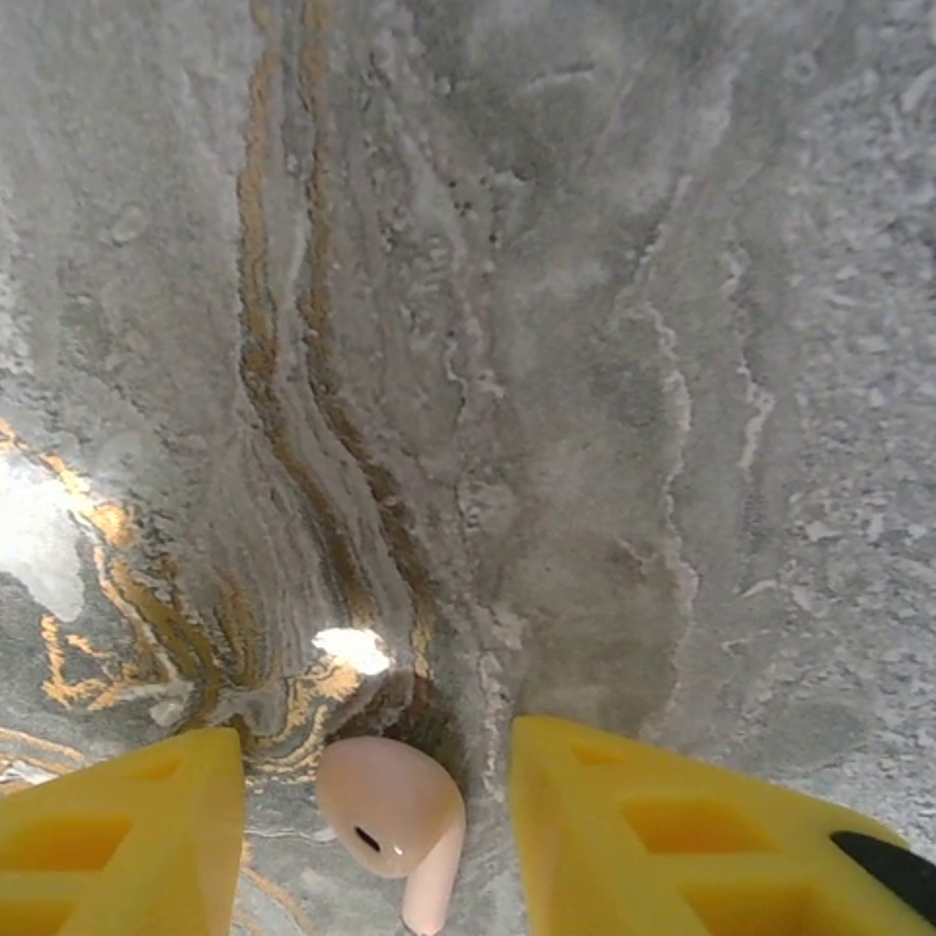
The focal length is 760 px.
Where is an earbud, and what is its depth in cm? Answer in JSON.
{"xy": [385, 800], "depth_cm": 9.0}
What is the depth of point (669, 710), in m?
0.091
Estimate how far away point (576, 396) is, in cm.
7.7
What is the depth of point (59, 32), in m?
0.067
